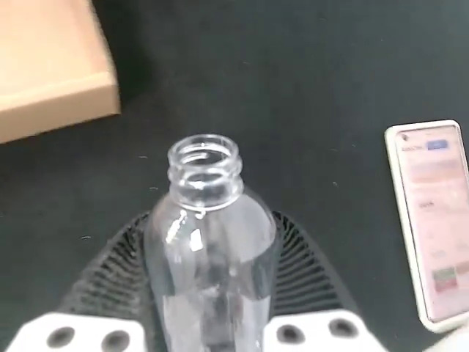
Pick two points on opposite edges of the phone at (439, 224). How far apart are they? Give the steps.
Real span ~ 16.5 cm
Edge pixels: (420, 123), (459, 325)
Span in the image = sqrt((459 - 420)**2 + (325 - 123)**2) = 206 px
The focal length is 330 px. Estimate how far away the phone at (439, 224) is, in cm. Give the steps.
Distance = focal length * real span / span in the image = 330 * 16.5 / 206 = 26.4 cm
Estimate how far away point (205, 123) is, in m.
0.23
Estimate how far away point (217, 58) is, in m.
0.24
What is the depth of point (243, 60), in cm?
24.4
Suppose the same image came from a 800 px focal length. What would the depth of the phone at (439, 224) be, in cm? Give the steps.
Distance = focal length * real span / span in the image = 800 * 16.5 / 206 = 64.1 cm
